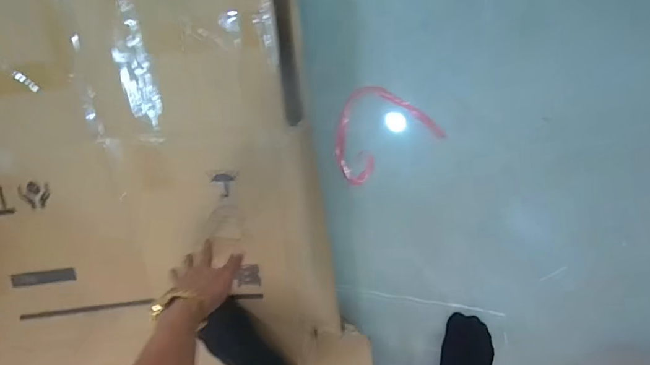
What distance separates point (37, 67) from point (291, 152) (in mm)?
440

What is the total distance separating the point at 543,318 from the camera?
29.08 inches

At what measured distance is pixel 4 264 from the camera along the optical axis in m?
0.667

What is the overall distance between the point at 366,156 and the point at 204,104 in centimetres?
30.2

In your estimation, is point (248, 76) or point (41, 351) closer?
point (248, 76)

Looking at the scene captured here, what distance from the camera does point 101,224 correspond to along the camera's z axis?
672 millimetres

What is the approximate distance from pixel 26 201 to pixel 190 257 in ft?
1.000

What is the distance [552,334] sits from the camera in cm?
72.1

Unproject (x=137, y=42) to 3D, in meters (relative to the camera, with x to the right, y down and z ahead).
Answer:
(-0.273, -0.204, 0.550)

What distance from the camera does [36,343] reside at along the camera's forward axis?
704 millimetres

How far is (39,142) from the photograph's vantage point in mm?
634

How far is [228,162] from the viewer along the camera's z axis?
0.586 meters

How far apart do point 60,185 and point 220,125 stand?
322 mm

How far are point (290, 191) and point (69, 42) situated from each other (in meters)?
0.422

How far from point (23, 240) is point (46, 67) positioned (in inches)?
11.97

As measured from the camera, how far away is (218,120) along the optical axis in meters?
0.572

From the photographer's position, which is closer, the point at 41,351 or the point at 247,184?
the point at 247,184

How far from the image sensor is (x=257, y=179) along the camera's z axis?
1.947ft

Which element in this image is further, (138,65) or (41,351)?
(41,351)

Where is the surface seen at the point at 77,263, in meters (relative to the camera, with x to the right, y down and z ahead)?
(-0.449, 0.148, 0.684)

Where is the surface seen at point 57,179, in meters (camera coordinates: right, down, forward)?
(-0.461, -0.006, 0.650)
